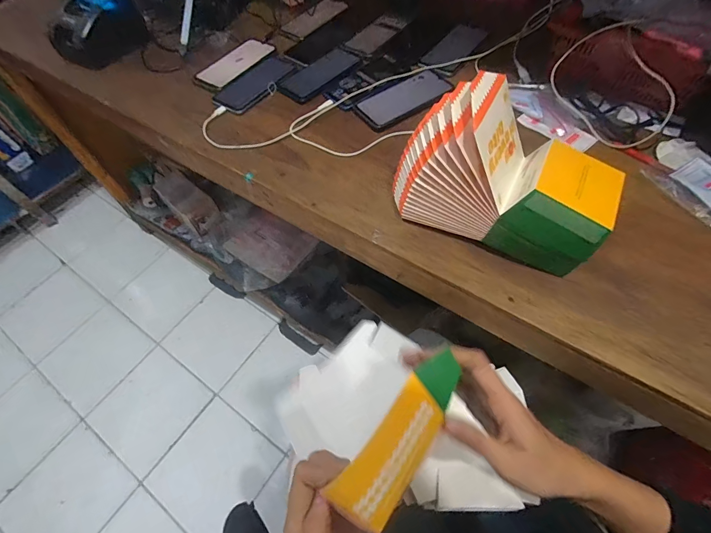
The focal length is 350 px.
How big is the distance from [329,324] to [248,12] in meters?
0.865

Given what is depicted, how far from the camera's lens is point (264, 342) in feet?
4.118

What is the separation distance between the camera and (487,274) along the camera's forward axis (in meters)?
0.435

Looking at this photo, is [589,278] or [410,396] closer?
[410,396]

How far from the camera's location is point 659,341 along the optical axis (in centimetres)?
38.9

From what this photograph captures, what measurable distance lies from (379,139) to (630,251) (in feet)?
1.242

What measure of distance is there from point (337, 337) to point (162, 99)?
81.1 cm

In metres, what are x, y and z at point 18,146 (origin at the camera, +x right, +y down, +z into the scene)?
(-1.403, -0.499, 1.475)

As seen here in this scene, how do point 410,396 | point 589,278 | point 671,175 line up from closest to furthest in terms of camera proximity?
point 410,396
point 589,278
point 671,175

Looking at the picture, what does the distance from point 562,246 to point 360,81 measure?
1.500 ft

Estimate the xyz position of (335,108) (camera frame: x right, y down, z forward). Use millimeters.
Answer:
(-35, -272, 610)

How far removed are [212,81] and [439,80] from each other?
1.389 ft

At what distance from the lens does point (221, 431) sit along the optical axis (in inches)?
44.20

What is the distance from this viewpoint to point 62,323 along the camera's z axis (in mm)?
1370

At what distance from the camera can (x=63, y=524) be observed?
1002 mm

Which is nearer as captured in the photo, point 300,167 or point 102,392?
point 300,167

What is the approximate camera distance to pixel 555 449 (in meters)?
0.271

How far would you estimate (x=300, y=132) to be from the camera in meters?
0.596

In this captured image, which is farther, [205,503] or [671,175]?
[205,503]

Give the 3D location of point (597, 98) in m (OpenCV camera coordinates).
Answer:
(0.395, -0.274, 0.576)

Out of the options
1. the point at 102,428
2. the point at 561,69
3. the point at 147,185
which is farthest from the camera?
the point at 147,185

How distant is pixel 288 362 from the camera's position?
1.227 m

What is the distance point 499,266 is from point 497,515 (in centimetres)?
30.6
